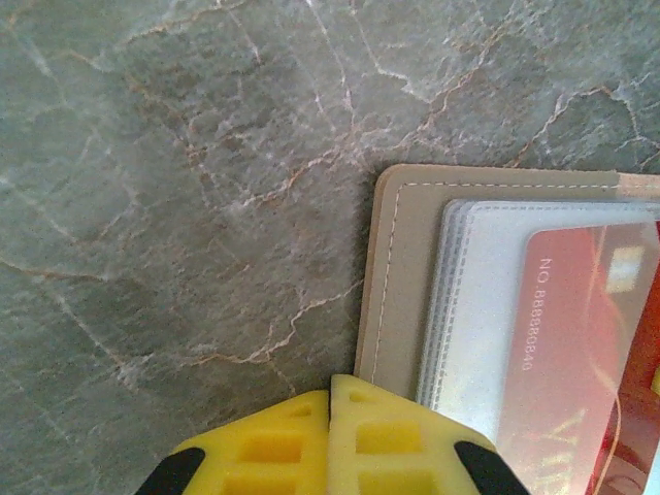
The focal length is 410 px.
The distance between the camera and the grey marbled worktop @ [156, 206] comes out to 71 mm.
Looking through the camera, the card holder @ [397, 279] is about 83 mm away.
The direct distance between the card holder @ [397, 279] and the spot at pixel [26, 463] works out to 82 mm.
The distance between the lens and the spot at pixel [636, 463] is 116 mm.
